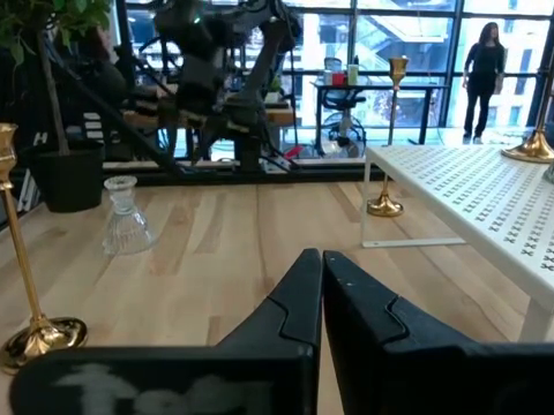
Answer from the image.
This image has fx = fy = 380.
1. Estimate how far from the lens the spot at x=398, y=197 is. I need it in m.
0.674 metres
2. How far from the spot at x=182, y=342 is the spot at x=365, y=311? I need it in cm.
30.7 centimetres
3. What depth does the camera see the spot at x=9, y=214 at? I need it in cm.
28.8 centimetres
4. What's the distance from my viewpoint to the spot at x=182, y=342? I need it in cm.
33.9 centimetres
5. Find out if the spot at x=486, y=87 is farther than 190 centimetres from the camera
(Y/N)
Y
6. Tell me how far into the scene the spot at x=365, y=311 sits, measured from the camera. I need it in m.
0.067 metres
